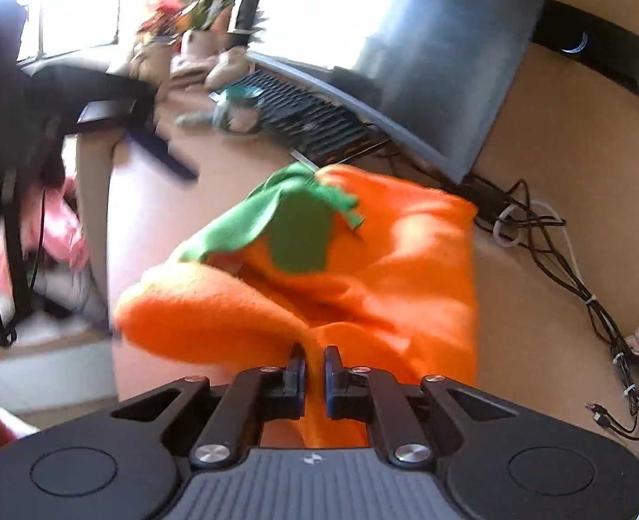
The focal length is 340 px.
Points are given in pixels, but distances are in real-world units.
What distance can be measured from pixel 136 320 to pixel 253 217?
81 millimetres

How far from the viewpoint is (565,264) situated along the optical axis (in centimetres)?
37.8

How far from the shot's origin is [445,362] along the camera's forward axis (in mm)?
162

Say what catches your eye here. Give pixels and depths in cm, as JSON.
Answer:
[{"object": "dark monitor", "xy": [423, 55], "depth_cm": 32.4}]

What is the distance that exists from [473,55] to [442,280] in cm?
23.9

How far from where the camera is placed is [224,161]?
1.348 ft

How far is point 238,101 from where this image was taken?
443 millimetres

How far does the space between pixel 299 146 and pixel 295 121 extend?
6.6cm

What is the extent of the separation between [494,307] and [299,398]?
0.950 feet

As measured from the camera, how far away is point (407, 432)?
0.198 feet

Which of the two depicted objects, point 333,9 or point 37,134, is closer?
point 37,134

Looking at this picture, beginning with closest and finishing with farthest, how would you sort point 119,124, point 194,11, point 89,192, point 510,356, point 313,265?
1. point 119,124
2. point 313,265
3. point 510,356
4. point 89,192
5. point 194,11

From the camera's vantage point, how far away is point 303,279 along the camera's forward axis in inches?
8.42

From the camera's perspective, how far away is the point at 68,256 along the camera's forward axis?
504 mm

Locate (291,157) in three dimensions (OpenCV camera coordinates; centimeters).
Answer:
(-3.8, -14.2, 45.7)

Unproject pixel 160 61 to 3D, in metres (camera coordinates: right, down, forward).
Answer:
(-0.303, -0.384, 0.519)

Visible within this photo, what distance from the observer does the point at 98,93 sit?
0.410 ft

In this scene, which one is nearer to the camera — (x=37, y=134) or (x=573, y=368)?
(x=37, y=134)
